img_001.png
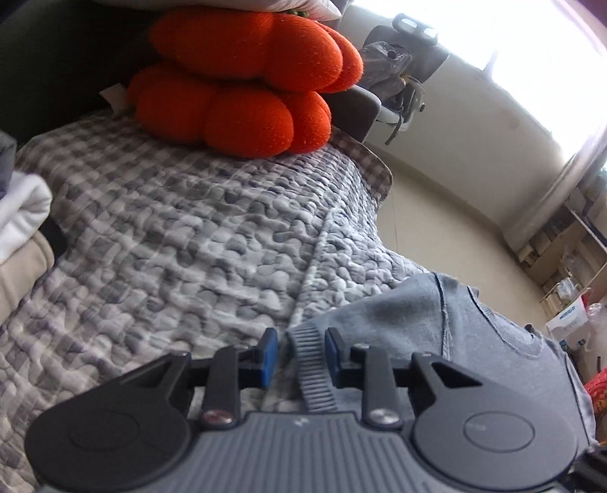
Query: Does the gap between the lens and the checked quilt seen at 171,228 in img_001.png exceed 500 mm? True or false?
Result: False.
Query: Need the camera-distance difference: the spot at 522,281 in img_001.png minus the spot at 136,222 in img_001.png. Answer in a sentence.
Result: The additional distance from the camera to the spot at 522,281 in img_001.png, beyond the spot at 136,222 in img_001.png, is 1470 mm.
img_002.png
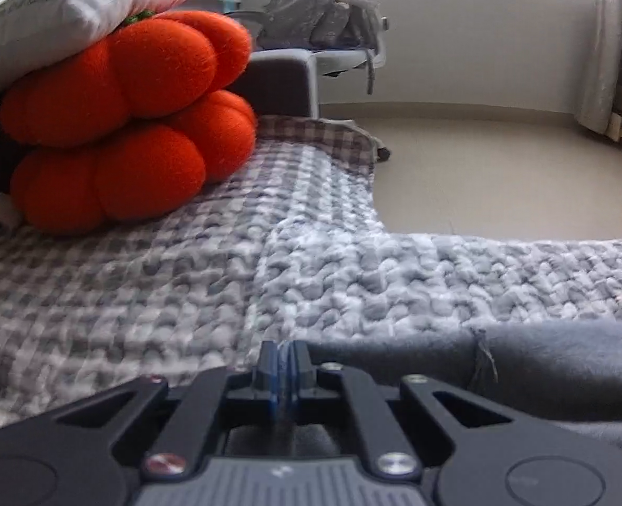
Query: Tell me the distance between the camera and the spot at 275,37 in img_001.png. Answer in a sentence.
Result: As far as I can tell, the spot at 275,37 in img_001.png is 279 mm from the camera.
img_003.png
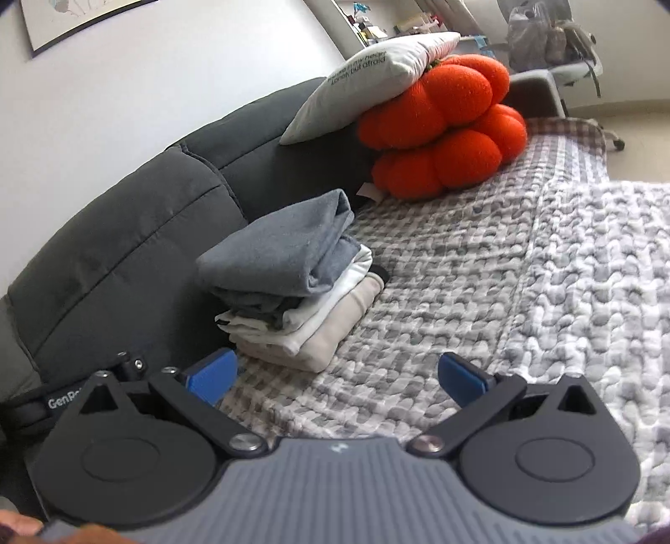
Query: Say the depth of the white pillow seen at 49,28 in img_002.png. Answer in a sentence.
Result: The distance from the camera to the white pillow seen at 49,28 in img_002.png comes out to 282 mm.
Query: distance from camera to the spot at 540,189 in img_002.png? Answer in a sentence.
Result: The range from the camera to the spot at 540,189 in img_002.png is 1340 mm.
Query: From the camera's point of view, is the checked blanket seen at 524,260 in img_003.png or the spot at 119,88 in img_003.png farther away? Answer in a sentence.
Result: When the spot at 119,88 in img_003.png and the checked blanket seen at 524,260 in img_003.png are compared by camera distance, the farther is the spot at 119,88 in img_003.png.
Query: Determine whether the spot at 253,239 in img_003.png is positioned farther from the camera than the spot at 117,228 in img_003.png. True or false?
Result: False.
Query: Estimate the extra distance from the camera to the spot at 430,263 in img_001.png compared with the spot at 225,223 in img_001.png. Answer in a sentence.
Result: The spot at 430,263 in img_001.png sits deeper in the scene than the spot at 225,223 in img_001.png, by 976 mm.
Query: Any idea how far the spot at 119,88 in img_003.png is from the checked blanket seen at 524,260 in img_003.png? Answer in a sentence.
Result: A string stretched from the spot at 119,88 in img_003.png to the checked blanket seen at 524,260 in img_003.png would measure 1058 mm.
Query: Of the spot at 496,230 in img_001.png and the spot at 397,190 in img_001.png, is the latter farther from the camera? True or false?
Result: False.
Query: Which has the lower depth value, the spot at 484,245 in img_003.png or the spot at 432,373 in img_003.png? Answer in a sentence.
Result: Between the spot at 432,373 in img_003.png and the spot at 484,245 in img_003.png, the nearer to the camera turns out to be the spot at 432,373 in img_003.png.
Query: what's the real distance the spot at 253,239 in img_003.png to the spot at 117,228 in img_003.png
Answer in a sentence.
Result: Going straight from the spot at 253,239 in img_003.png to the spot at 117,228 in img_003.png covers 364 mm.
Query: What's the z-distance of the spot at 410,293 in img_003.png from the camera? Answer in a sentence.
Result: The spot at 410,293 in img_003.png appears at a camera distance of 388 mm.
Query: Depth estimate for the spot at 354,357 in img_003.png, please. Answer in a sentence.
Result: Seen from the camera, the spot at 354,357 in img_003.png lies at a depth of 350 mm.
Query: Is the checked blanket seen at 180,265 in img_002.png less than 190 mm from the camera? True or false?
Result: False.
